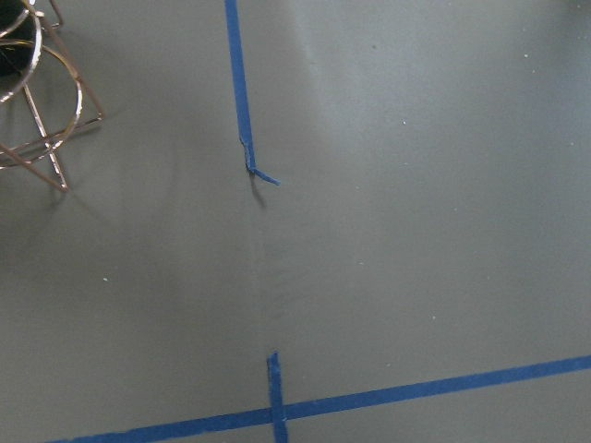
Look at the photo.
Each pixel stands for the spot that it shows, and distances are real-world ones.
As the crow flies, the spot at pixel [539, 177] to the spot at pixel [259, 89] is 0.253 m.
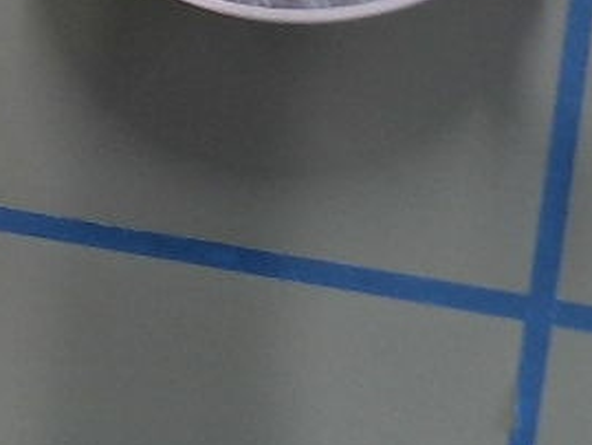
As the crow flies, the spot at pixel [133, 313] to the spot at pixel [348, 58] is 0.133 m.
